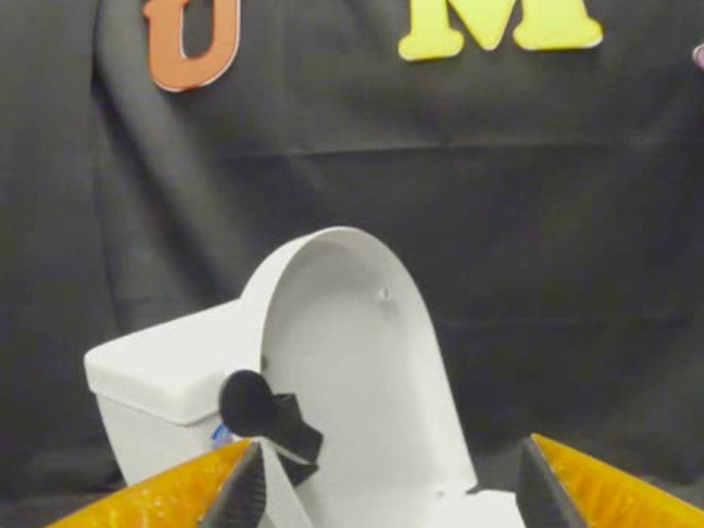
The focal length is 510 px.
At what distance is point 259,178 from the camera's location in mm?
1155

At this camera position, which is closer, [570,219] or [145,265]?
[570,219]

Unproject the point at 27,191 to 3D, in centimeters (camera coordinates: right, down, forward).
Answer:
(-78.6, -18.9, 102.2)

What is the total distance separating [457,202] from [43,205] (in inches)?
38.44

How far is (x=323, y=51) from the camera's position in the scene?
1.002m

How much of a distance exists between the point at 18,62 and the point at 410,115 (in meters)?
0.953

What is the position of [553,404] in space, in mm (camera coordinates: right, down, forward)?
(434, 357, 1011)

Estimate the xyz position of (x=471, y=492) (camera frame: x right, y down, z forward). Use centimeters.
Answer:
(14.9, 34.6, 58.9)

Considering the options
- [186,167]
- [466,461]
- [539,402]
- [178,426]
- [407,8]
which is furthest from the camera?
[186,167]

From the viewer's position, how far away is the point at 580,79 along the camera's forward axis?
795 millimetres

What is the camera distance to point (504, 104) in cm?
87.4

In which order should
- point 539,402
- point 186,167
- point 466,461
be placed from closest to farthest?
point 466,461 → point 539,402 → point 186,167

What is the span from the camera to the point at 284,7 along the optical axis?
3.318ft

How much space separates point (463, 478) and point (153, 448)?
44.4 centimetres

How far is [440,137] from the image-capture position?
955 millimetres

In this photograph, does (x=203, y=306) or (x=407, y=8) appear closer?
(x=407, y=8)

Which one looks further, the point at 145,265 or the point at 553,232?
the point at 145,265

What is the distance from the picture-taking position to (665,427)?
35.46 inches

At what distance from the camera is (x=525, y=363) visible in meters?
1.018

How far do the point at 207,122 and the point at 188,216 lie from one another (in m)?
0.268

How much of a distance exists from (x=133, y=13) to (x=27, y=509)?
1.490 m

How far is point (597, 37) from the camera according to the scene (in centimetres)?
74.5

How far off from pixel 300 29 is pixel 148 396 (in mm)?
983
